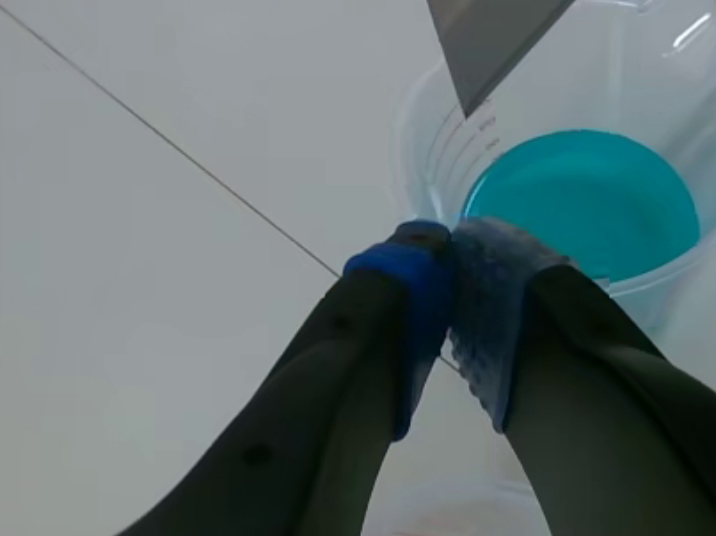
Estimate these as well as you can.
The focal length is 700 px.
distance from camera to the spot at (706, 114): 25cm
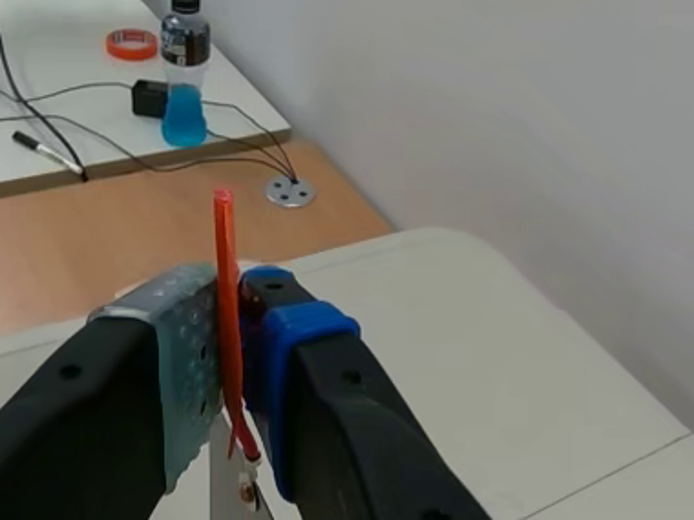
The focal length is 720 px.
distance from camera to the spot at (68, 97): 112cm
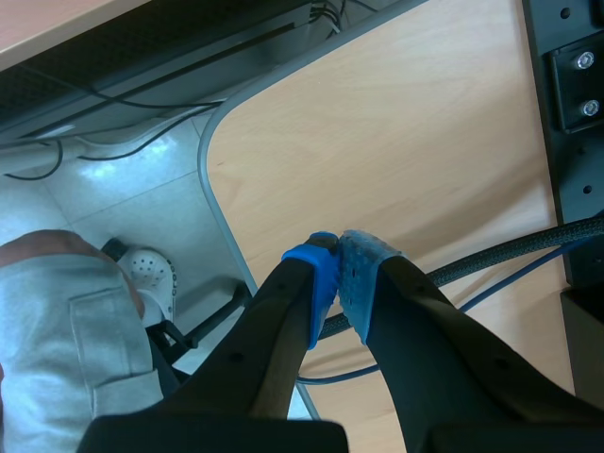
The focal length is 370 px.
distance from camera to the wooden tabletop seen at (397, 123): 25cm
